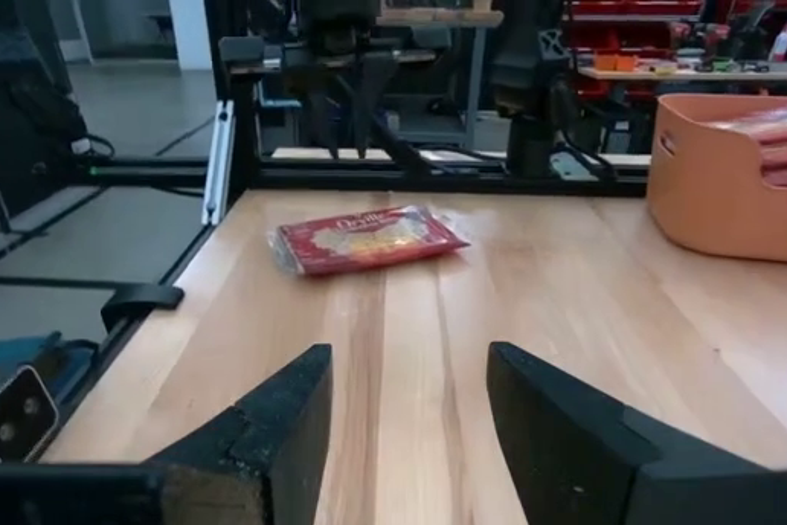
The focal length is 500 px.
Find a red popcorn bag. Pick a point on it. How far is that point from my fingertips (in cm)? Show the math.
Where the fingertips would meet: at (408, 361), depth ≈ 10.9 cm
Red popcorn bag: at (383, 237), depth ≈ 45.7 cm
Ahead = object depth − fingertip depth = 45.7 − 10.9 = 34.8 cm
Right of the fingertips ≈ 1.1 cm
Down from the fingertips ≈ -5.5 cm
Total distance = √(ahead² + right² + down²) = √(34.8² + 1.1² + (-5.5)²) = 35.2 cm
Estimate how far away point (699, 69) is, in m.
2.528
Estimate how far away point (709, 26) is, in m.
2.700
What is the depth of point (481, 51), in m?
2.420
